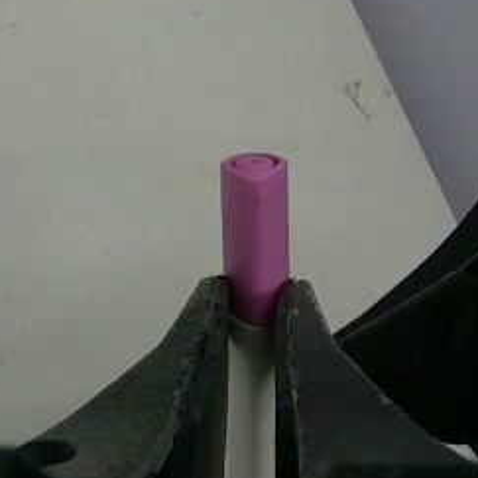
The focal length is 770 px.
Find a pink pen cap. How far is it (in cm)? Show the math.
Pixel: (252, 185)
Edge pixels: (253, 154), (257, 325)
Size in pixels = √((257 - 253)² + (325 - 154)²) = 171 px
True size ≈ 3.1 cm
Distance from the camera = focal length × true size / size in pixels = 770 × 3.1 / 171 = 14.0 cm
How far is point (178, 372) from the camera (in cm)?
9.7
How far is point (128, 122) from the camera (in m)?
0.491
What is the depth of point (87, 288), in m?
0.408
